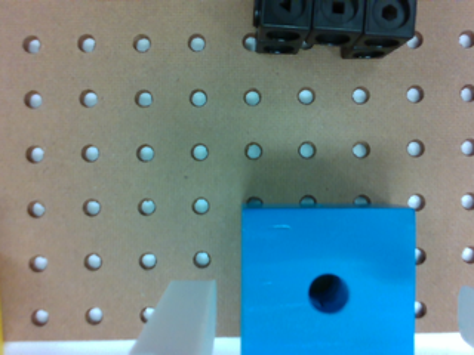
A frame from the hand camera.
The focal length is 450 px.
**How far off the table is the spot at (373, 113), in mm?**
0

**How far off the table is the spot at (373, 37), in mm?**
36

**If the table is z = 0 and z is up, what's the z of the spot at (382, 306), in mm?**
31

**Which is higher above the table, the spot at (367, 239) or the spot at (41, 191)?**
spot at (367, 239)

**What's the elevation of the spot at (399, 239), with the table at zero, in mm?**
31

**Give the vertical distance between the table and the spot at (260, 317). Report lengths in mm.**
31

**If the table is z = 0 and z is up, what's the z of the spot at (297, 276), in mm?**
31

